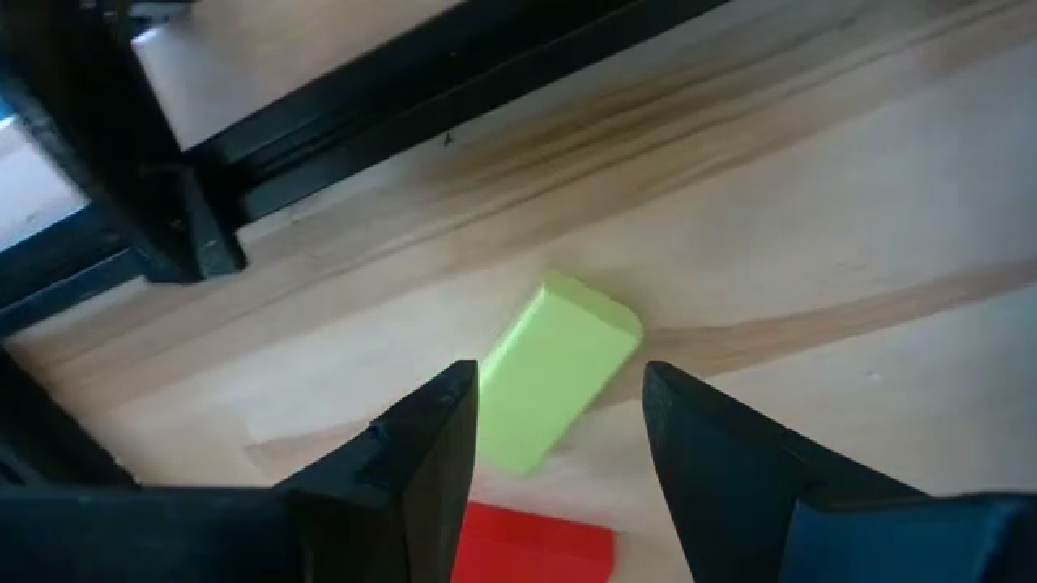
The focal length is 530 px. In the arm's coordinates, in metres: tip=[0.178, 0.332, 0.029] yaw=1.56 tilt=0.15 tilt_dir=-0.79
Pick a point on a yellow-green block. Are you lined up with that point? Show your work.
Yellow-green block: at (556, 371)
Going straight down, the gripper lands at: (573, 329)
Error right in the picture ≈ -0.004 m
Error up in the picture ≈ -0.013 m
Picture right, in the arm's axes = (cos(yaw), sin(yaw)) = (cos(1.56), sin(1.56)) = (0.011, 1.000)
Picture up, in the arm's axes = (-sin(yaw), cos(yaw)) = (-1.000, 0.011)
Move = error right × picture right + error up × picture up = -0.004 × (0.011, 1.000) + (-0.013) × (-1.000, 0.011) = (0.013, -0.004) m
Goal = tip + move = (0.178, 0.332) + (0.013, -0.004) = (0.191, 0.328) m
Distance to move = √(0.013² + (-0.004)²) = 0.014 m
Lined up (within 0.02 m)? 0.014 < 0.02, so yes
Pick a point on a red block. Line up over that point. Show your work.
Red block: at (535, 543)
Going straight down, the gripper lands at: (573, 329)
Error right in the picture ≈ -0.010 m
Error up in the picture ≈ -0.089 m
Picture right, in the arm's axes = (cos(yaw), sin(yaw)) = (cos(1.56), sin(1.56)) = (0.011, 1.000)
Picture up, in the arm's axes = (-sin(yaw), cos(yaw)) = (-1.000, 0.011)
Move = error right × picture right + error up × picture up = -0.010 × (0.011, 1.000) + (-0.089) × (-1.000, 0.011) = (0.089, -0.011) m
Goal = tip + move = (0.178, 0.332) + (0.089, -0.011) = (0.267, 0.321) m
Distance to move = √(0.089² + (-0.011)²) = 0.090 m
Lined up to begin with (within 0.02 m)? 0.090 ≥ 0.02, so no
